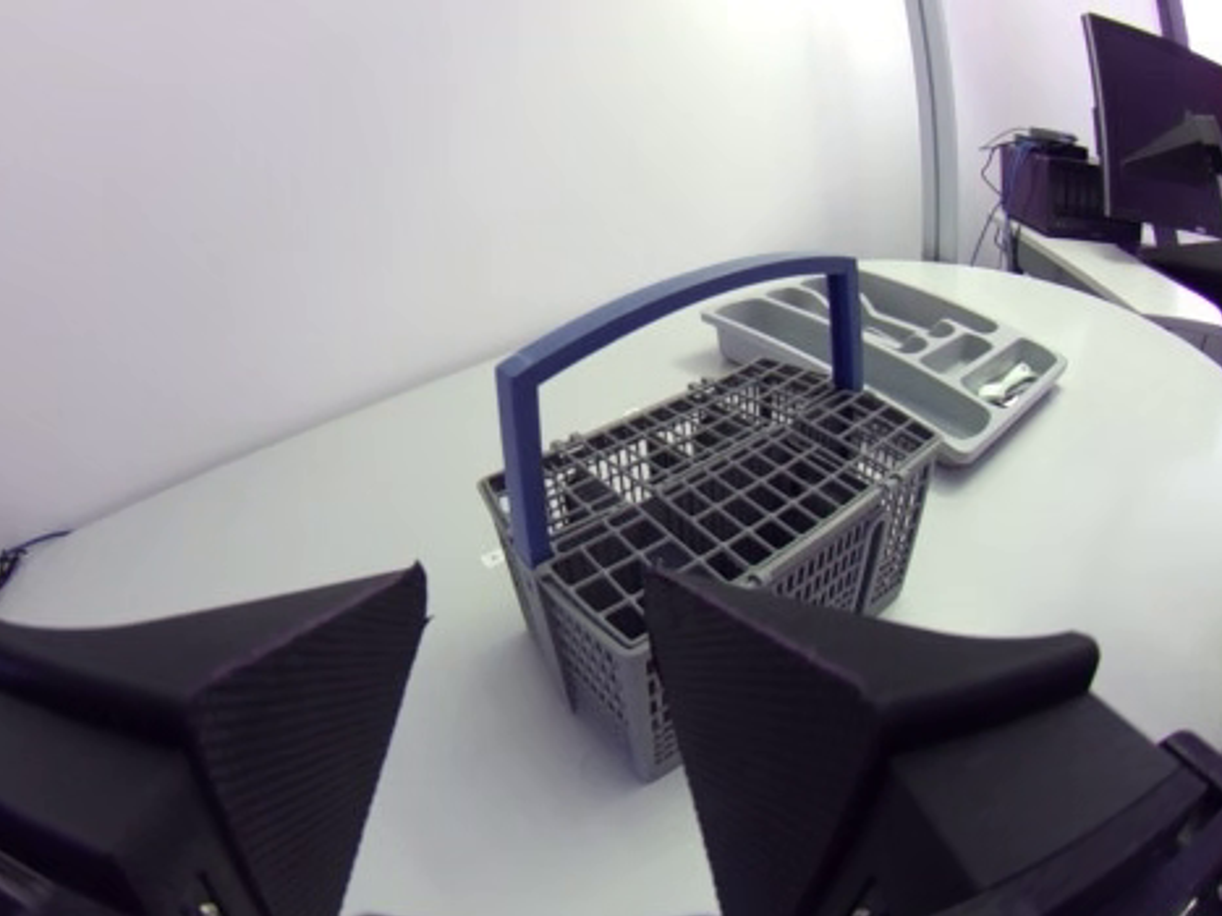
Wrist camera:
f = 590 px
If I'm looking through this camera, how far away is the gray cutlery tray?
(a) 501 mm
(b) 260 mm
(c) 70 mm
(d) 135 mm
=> (a) 501 mm
